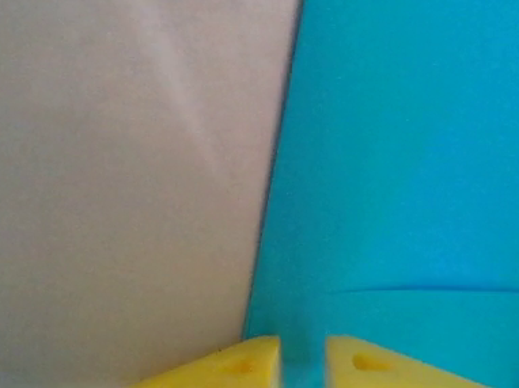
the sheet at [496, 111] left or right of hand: right
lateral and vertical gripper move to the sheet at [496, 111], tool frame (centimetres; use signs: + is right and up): [3.9, 3.5]
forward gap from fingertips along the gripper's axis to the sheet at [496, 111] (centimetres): 3.2
